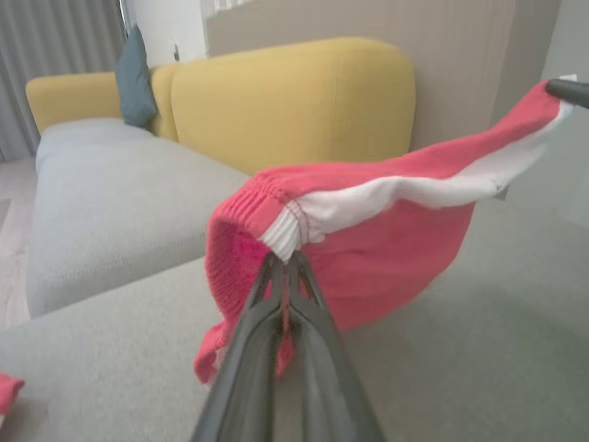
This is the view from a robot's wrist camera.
which is nearer, the point at column 74, row 285 or the point at column 160, row 321
Return JSON.
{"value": "point at column 160, row 321"}
which is nearer, the point at column 531, row 372 or the point at column 43, row 49
Return JSON.
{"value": "point at column 531, row 372"}
which is nearer, the point at column 201, row 132 or the point at column 198, row 303
Return JSON.
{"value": "point at column 198, row 303"}
What distance separates the point at column 186, row 328 from the camera? [centimetres] Roughly is fine. Return JSON.
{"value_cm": 30}
Tell me the distance between the point at column 43, row 49 and the point at column 531, row 372. [centimetres] Roughly is fine. Return JSON.
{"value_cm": 384}
